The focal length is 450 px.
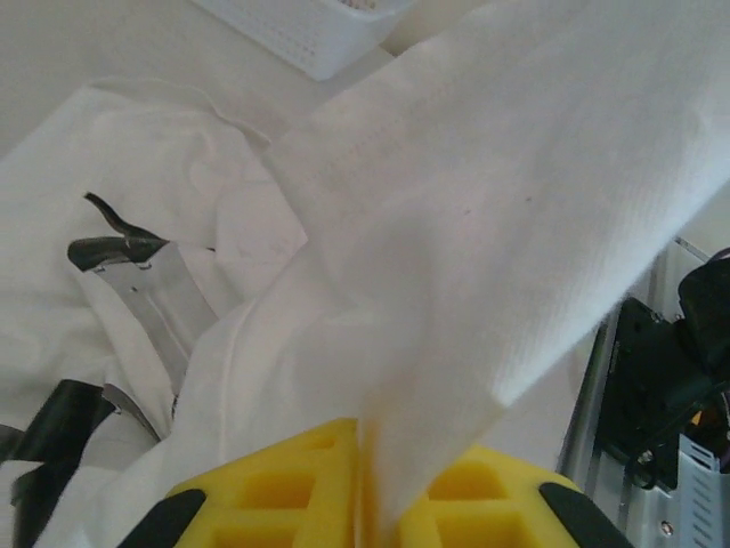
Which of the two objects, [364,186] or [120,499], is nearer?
[364,186]

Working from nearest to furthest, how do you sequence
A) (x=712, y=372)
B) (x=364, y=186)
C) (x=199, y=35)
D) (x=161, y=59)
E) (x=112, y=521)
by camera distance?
(x=364, y=186) → (x=112, y=521) → (x=712, y=372) → (x=161, y=59) → (x=199, y=35)

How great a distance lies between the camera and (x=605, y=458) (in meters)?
0.354

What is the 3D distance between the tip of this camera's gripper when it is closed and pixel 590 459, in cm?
32.7

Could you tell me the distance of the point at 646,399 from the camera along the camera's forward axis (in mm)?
375

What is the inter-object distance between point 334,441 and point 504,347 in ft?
0.122

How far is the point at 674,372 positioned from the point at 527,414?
0.125 m

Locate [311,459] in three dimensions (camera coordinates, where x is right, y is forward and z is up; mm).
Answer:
(-9, 73, -30)

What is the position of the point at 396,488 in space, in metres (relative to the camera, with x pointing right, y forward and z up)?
(0.005, 0.066, -0.032)

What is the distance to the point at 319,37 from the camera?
0.469 meters

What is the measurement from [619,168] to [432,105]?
0.060 m

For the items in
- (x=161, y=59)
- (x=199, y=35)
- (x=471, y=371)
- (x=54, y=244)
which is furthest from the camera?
(x=199, y=35)

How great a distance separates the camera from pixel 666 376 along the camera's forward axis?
0.361 m

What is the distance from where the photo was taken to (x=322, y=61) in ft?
1.630

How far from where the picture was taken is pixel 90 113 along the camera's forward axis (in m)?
0.372

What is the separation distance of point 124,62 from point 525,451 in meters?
0.492

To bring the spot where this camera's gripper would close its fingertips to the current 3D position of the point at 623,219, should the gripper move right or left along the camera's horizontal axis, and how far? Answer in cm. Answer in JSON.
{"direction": "right", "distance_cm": 3.2}

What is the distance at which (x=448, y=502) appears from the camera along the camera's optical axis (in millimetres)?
60

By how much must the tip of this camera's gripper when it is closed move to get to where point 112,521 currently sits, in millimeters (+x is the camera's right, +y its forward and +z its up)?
(-95, 70, -57)

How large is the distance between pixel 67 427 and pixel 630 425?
15.65 inches

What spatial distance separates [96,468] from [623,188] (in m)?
0.208

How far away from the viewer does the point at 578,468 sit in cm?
33.9

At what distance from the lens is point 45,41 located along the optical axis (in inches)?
15.89

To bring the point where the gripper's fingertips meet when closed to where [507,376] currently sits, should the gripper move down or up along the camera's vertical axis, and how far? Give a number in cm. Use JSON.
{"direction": "up", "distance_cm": 2.1}

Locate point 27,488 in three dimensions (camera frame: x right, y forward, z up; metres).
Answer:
(-0.140, 0.184, -0.089)

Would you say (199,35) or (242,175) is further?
(199,35)

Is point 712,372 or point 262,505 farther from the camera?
point 712,372
